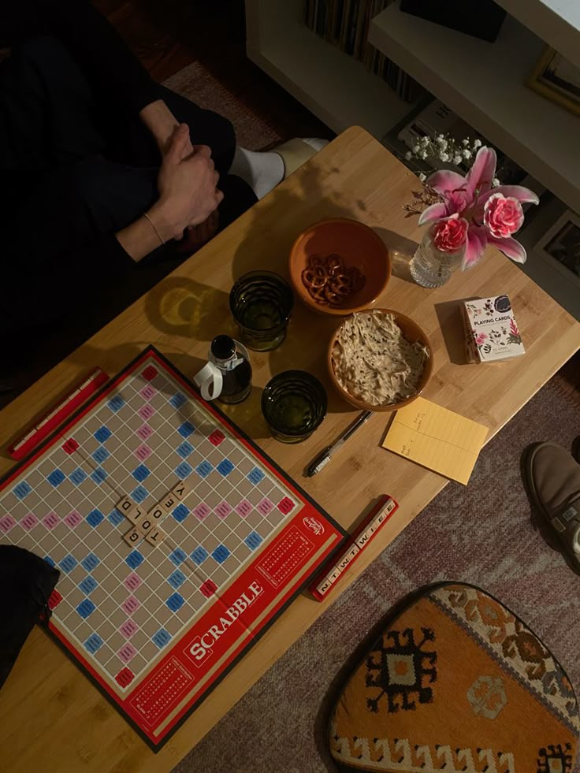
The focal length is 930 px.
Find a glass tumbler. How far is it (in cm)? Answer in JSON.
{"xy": [262, 309], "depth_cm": 123.1}
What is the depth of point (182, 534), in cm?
116.1
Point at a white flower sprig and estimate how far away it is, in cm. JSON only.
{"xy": [446, 151], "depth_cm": 121.9}
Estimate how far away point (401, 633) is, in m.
1.58
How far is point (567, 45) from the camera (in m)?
1.20
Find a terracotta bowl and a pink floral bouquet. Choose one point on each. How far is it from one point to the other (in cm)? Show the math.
Terracotta bowl: at (351, 255), depth ≈ 125.1 cm
Pink floral bouquet: at (476, 210), depth ≈ 107.7 cm
Gap across the image ≈ 13.5 cm
Depth gap = 125.1 - 107.7 = 17.4 cm
Distance = √(gap across the image² + depth gap²) = √(13.5² + 17.4²) = 22.0 cm
